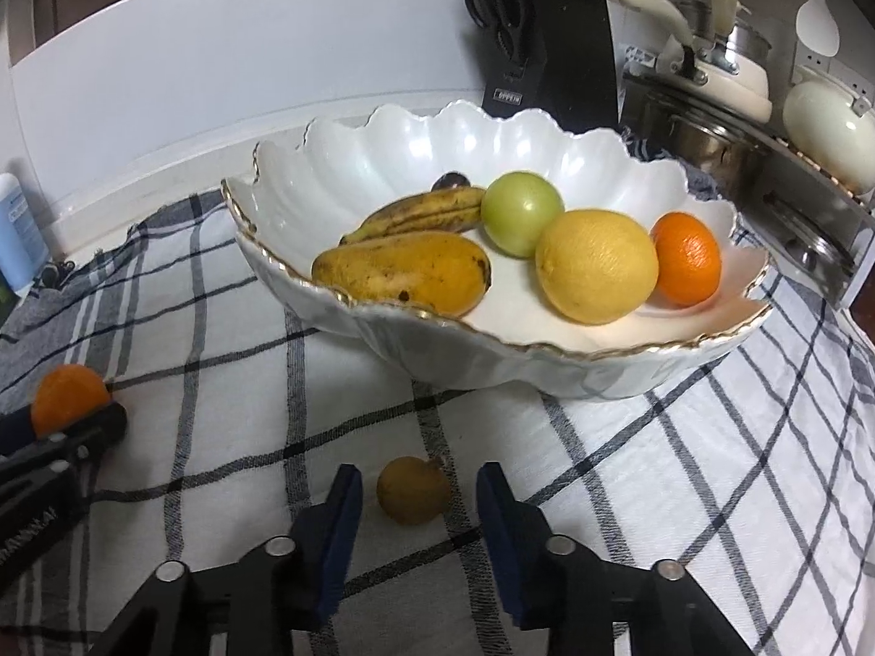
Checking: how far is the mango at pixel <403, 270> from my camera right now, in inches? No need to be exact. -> 6 in
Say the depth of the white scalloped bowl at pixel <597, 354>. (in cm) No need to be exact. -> 8 cm
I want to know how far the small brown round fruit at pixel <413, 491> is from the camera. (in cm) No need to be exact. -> 11 cm
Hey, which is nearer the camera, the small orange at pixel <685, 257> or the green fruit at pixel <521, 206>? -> the small orange
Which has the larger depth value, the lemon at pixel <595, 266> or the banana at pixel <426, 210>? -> the banana
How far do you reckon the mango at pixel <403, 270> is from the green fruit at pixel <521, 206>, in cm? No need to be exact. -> 9 cm
